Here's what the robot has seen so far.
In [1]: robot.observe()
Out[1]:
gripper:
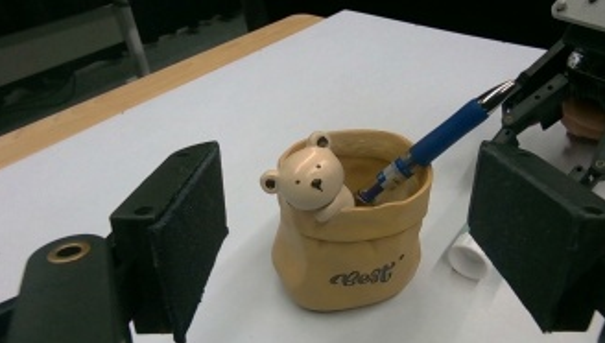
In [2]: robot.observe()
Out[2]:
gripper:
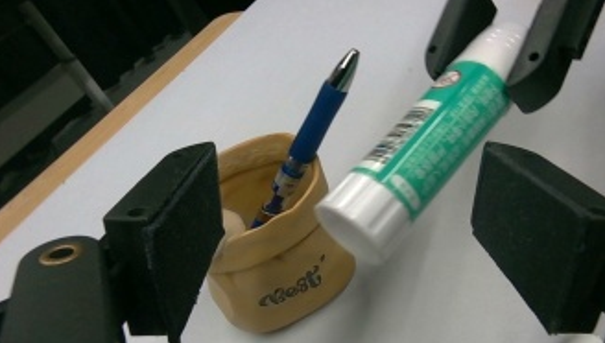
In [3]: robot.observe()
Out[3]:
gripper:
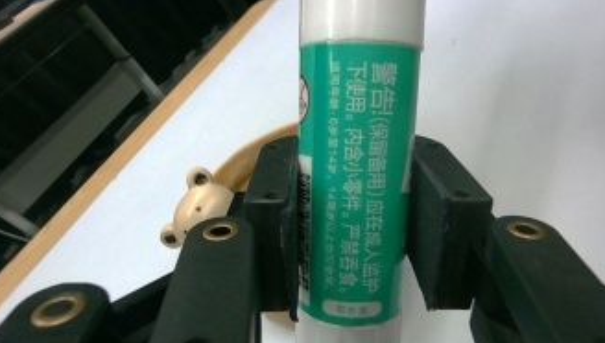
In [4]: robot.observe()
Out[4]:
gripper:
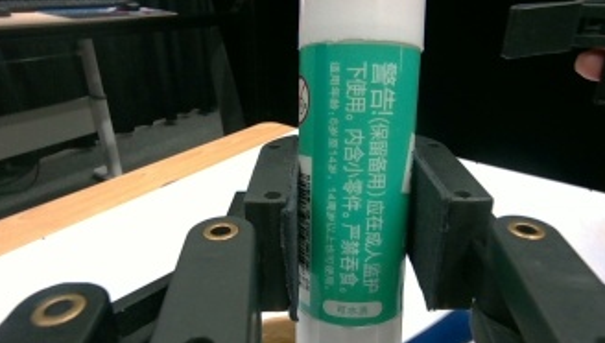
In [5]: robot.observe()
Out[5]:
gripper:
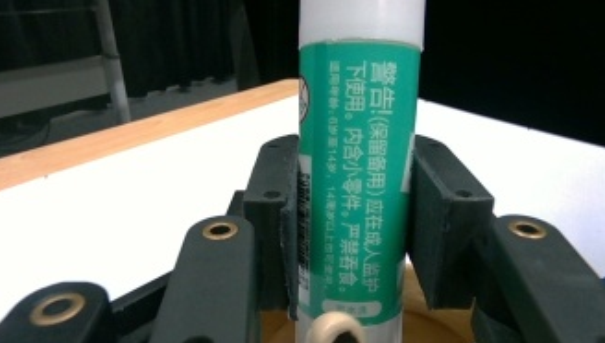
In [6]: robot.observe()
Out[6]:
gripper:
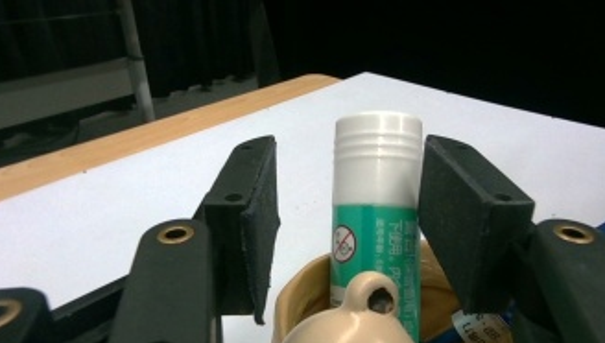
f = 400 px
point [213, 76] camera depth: 248.7 cm
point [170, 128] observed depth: 44.8 cm
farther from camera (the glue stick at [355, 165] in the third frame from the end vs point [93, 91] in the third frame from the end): Point [93, 91] in the third frame from the end
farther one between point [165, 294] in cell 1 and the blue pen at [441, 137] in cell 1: The blue pen at [441, 137] in cell 1
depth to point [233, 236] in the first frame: 27.5 cm
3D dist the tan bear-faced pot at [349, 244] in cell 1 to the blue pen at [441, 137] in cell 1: 6.7 cm
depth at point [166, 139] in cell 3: 44.2 cm
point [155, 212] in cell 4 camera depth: 38.9 cm
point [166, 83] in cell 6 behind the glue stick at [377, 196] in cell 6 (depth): 218.6 cm
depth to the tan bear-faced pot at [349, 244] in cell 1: 18.9 cm
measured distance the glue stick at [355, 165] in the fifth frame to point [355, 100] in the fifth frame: 1.4 cm
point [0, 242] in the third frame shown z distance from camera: 159.0 cm
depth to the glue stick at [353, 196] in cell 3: 8.9 cm
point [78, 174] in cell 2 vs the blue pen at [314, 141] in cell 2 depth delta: 23.9 cm
